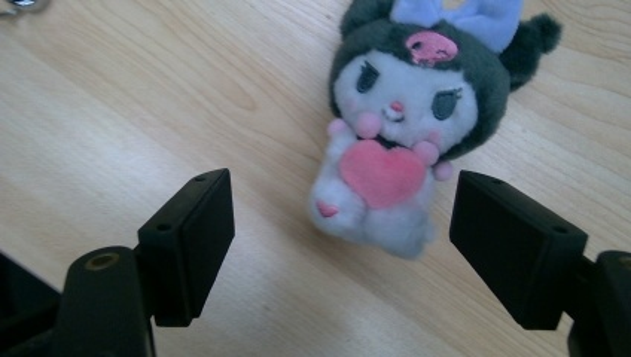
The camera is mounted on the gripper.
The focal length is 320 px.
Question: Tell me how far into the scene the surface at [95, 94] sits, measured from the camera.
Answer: about 16.6 cm

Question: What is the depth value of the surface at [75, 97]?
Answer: about 16.6 cm

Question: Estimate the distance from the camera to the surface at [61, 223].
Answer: about 16.5 cm

